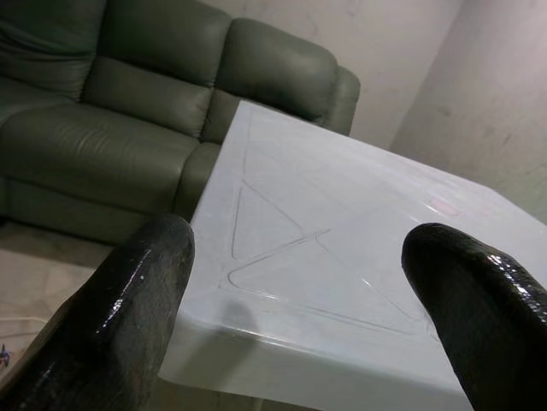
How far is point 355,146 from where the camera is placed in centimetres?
79.4

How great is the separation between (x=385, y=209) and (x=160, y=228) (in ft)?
1.362

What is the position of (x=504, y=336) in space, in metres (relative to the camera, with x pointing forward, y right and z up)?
(0.065, 0.043, -0.025)

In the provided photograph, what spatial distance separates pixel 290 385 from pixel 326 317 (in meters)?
0.045

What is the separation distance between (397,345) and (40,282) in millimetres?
1112

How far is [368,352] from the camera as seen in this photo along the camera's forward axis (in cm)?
19.8

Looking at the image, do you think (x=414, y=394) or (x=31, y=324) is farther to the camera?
(x=31, y=324)

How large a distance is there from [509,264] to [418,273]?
2.6 cm

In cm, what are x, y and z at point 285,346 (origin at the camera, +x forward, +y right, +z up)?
(18.0, 0.4, -7.4)

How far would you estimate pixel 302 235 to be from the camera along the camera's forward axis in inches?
11.94

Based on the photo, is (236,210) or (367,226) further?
(367,226)

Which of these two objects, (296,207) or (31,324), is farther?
(31,324)

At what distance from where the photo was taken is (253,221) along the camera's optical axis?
11.51 inches

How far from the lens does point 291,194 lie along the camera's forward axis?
38.7 cm

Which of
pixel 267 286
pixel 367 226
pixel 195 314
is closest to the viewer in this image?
pixel 195 314

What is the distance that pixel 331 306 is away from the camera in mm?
224

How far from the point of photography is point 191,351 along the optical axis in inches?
6.86

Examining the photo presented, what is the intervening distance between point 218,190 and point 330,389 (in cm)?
19.5

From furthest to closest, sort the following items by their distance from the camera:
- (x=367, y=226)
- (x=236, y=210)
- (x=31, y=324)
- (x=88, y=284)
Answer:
1. (x=31, y=324)
2. (x=367, y=226)
3. (x=236, y=210)
4. (x=88, y=284)

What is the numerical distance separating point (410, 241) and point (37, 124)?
117.6 centimetres

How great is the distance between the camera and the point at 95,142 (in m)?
1.025

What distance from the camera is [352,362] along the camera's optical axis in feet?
0.618

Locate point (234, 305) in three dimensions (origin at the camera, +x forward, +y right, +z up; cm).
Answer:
(19.0, -2.3, -5.5)
